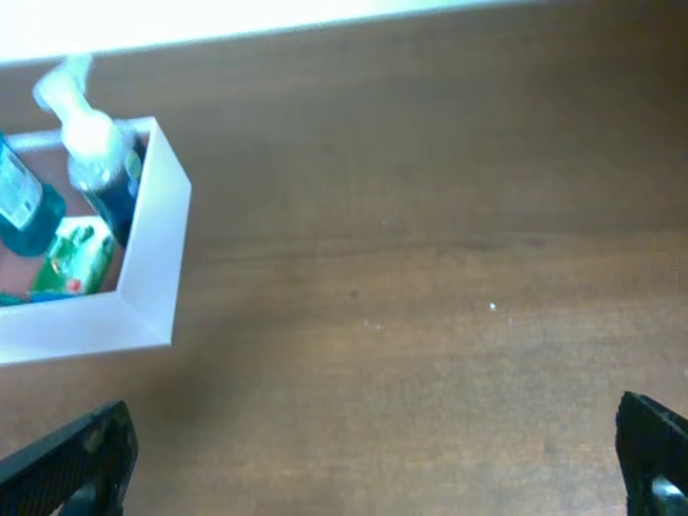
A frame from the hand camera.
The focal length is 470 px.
Please report the distance between the lens and point 248,113.
about 22.4 in

In three-dimensional space, how far apart are point 366,164 and point 145,386?
about 11.9 in

What's the camera's distance to point 310,287?
about 16.7 in

what is distance of point 366,164 to the camera
about 19.8 in

Which has the lower depth value, point 273,214 or point 145,386?
point 145,386

Which is more close to camera, point 579,350 or point 594,76?
point 579,350

What's the distance between point 310,287 and point 273,214?
about 3.9 in

